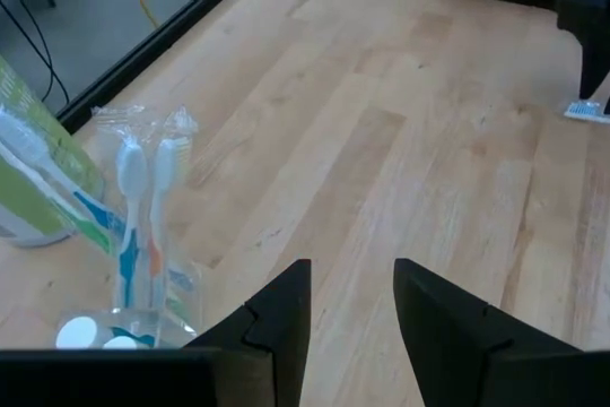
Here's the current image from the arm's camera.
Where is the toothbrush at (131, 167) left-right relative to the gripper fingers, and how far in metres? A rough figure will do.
I'd say 0.11 m left.
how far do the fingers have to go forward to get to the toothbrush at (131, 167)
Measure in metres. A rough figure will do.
About 0.08 m.
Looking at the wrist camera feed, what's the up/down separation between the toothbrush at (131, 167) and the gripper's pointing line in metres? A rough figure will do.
Jog 0.01 m up.
